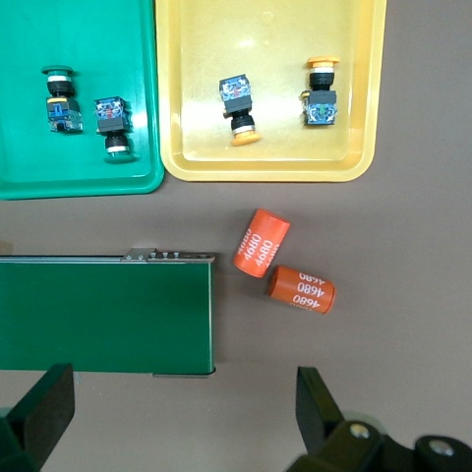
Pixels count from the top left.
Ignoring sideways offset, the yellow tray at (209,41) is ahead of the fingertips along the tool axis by 34.5 cm.
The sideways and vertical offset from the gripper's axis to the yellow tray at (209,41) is 0.9 cm to the right and 26.8 cm up.
